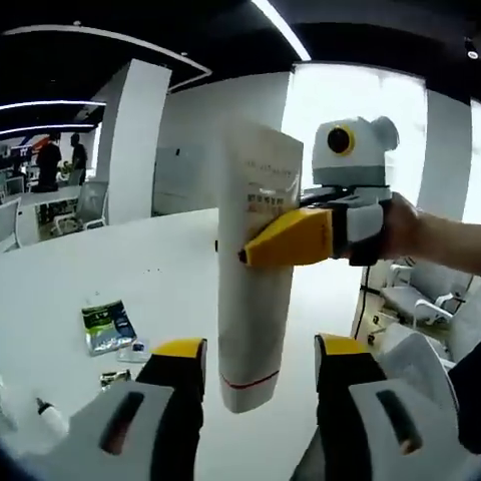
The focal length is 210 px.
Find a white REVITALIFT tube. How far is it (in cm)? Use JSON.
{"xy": [261, 164], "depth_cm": 9.7}
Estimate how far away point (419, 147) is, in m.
1.667
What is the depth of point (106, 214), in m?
2.272
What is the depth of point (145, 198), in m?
2.763
